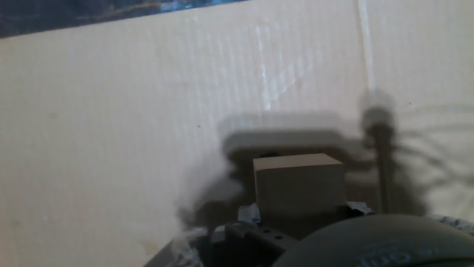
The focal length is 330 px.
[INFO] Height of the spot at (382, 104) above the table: 0.0 cm.
